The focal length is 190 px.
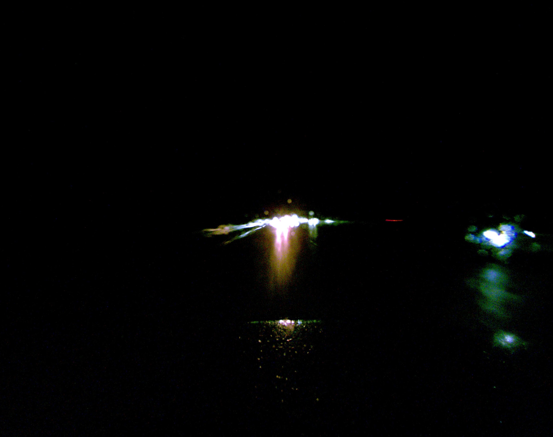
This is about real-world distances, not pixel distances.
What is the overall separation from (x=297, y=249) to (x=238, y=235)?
38.3ft

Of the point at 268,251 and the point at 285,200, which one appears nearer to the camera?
the point at 285,200

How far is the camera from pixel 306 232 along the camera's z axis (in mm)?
22180

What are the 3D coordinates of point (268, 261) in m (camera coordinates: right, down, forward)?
(-0.35, 1.64, 7.76)

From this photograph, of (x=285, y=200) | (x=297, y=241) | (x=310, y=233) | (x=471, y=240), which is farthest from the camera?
(x=310, y=233)

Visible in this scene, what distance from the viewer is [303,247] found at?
11.0m

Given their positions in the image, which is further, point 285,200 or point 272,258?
point 272,258

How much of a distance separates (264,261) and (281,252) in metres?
2.11

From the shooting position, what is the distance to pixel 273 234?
20.9m

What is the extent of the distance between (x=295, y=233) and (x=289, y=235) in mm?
1311

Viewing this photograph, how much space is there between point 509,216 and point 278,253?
1956 inches

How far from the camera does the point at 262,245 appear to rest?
12.7m

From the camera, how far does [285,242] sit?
1382 cm

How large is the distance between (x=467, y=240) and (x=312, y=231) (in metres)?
16.1

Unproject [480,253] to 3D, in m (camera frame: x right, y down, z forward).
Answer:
(8.20, 1.34, 7.84)

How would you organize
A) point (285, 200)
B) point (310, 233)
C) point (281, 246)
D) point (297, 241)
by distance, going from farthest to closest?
point (310, 233)
point (297, 241)
point (281, 246)
point (285, 200)

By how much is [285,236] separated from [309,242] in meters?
5.01

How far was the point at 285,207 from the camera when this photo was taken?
3.17 m

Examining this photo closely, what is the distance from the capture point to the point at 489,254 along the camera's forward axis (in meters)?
7.70

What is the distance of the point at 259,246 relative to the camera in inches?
484

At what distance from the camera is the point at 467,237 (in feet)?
27.8

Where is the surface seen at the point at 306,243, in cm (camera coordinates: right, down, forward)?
(186, 150, 1262)

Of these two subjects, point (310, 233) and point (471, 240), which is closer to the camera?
point (471, 240)
